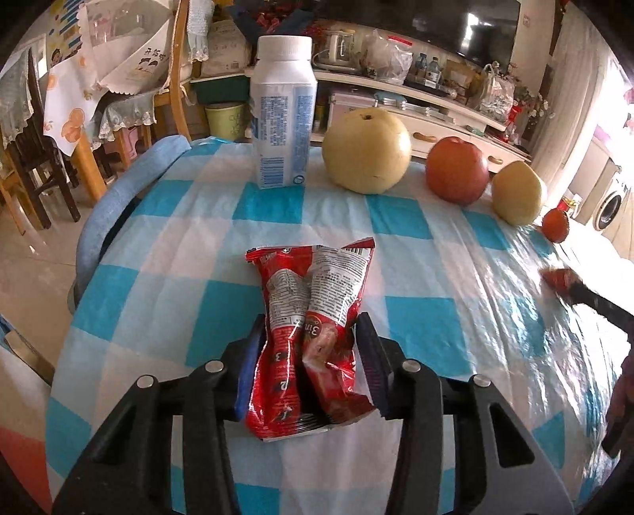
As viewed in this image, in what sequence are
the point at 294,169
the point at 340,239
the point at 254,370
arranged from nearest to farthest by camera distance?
the point at 254,370 → the point at 340,239 → the point at 294,169

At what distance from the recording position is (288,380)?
0.09m

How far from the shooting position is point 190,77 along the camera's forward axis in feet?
2.90

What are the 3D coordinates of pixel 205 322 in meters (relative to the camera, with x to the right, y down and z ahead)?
(-0.062, 0.036, 0.126)

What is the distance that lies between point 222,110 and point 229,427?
1.33m

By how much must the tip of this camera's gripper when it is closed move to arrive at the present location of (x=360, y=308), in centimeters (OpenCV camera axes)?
(2.9, -0.5, 1.2)

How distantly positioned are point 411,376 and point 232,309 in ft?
0.34

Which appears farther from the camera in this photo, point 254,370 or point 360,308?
point 360,308

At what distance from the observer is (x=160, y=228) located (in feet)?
0.56

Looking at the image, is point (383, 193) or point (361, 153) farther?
point (383, 193)

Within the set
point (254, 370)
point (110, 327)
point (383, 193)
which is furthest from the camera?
point (383, 193)

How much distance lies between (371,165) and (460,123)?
1.35m

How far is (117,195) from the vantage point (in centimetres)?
17.5

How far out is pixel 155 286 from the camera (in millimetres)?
136

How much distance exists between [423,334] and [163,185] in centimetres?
26.5

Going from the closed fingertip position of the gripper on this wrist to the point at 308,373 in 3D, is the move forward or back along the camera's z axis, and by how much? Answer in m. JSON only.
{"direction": "back", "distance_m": 0.035}

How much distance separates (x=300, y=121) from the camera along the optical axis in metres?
0.17

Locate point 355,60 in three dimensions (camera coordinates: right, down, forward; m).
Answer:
(0.207, -0.964, 0.875)

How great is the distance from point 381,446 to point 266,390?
0.07 m

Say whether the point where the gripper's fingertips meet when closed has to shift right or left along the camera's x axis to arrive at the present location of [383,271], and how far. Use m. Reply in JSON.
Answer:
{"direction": "right", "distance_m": 0.049}

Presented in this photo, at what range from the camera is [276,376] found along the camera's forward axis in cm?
9.2

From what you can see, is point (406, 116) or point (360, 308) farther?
point (406, 116)

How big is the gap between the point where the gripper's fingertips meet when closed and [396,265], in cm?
7.6

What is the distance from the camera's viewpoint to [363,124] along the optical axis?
0.17 meters

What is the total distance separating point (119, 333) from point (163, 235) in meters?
0.09

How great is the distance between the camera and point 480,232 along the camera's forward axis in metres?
0.20

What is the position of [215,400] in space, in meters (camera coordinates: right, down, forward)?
(-0.031, 0.045, 0.063)
